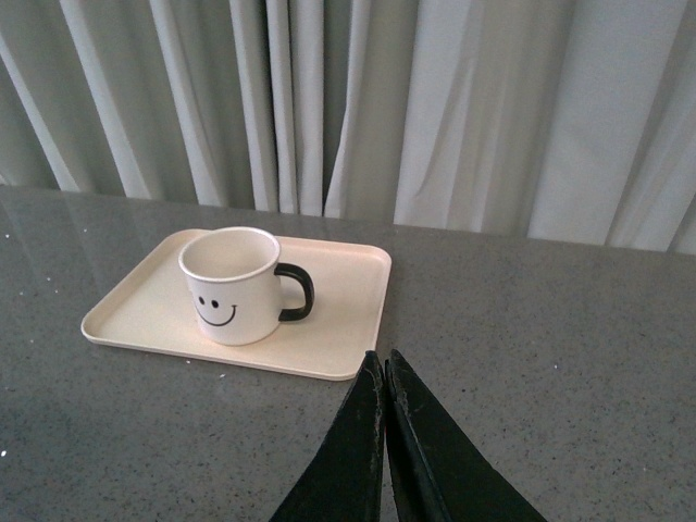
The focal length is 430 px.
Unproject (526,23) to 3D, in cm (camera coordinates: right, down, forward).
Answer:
(19.4, -26.5, 46.7)

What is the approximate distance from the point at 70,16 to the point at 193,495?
59.6 cm

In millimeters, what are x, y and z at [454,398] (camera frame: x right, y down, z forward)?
(91, 115, 374)

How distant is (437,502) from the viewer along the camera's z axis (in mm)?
61

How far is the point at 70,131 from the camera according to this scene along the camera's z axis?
2.240ft

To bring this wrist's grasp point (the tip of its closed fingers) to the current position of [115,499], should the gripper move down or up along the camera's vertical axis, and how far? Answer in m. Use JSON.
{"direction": "down", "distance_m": 0.141}

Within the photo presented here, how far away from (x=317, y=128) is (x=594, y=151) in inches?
13.45

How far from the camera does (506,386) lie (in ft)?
1.261

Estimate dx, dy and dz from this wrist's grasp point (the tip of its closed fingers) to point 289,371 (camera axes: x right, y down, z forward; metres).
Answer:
(-0.060, 0.072, 0.288)

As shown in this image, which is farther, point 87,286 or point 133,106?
point 133,106

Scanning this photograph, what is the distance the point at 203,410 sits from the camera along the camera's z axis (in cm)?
36.3

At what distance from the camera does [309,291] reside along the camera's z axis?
16.39 inches

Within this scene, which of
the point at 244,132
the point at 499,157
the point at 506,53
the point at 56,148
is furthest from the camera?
the point at 56,148

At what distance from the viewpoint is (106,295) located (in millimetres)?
495

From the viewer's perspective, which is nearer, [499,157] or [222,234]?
[222,234]

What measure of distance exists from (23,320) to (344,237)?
38.5cm

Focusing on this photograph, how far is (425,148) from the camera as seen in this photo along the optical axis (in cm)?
55.1

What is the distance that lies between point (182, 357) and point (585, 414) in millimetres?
364

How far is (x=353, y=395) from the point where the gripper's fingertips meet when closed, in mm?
20

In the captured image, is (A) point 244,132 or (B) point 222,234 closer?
(B) point 222,234

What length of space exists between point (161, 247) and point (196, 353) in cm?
22.0

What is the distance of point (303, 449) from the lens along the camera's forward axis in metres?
0.333

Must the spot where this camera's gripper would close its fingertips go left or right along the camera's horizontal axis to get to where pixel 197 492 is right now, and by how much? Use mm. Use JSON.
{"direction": "left", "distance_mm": 115}

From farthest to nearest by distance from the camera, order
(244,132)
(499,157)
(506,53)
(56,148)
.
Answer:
(56,148) → (244,132) → (499,157) → (506,53)

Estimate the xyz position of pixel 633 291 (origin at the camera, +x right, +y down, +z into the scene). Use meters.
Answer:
(0.335, 0.030, 0.504)

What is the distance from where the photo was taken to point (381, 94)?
1.809 ft

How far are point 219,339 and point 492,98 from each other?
16.22 inches
